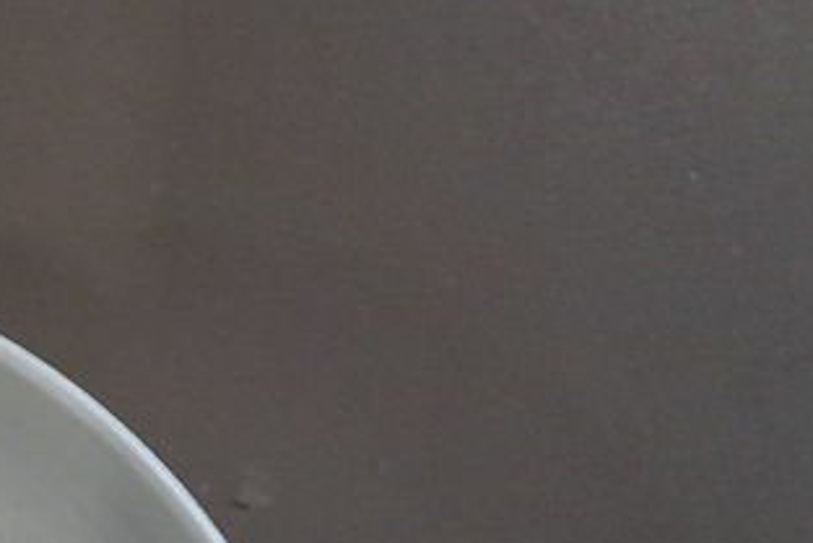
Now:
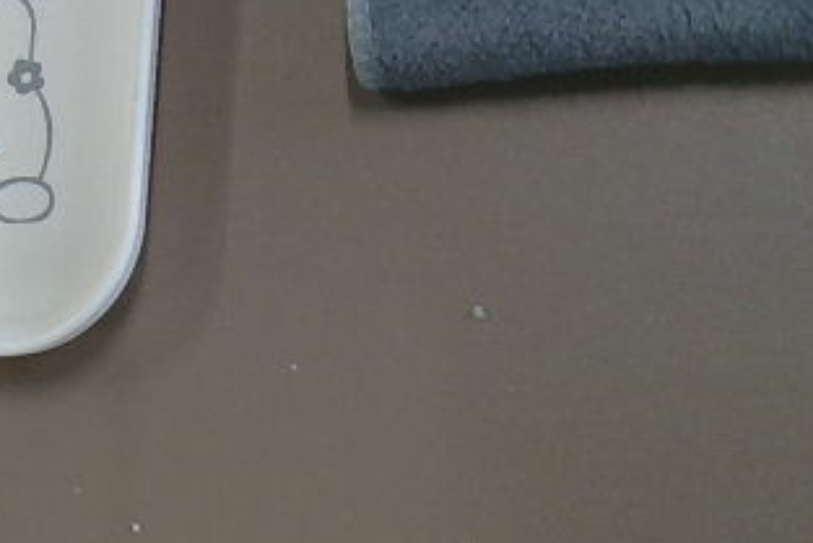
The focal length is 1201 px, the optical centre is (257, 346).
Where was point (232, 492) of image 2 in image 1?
out of view
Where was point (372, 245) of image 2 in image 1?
out of view
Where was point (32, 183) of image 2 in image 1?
out of view
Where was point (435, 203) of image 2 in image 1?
out of view
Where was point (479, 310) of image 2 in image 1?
out of view
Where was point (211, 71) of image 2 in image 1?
out of view
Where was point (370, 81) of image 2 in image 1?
out of view
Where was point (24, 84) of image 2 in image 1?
out of view
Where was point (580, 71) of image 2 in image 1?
out of view
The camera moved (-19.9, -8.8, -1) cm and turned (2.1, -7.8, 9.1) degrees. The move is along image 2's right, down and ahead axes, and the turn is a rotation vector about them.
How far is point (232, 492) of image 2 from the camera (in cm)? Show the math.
In image 1: out of view, so can't triangulate
Depth ≈ 28.6 cm
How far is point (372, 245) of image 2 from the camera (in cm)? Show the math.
In image 1: out of view, so can't triangulate
Depth ≈ 28.4 cm
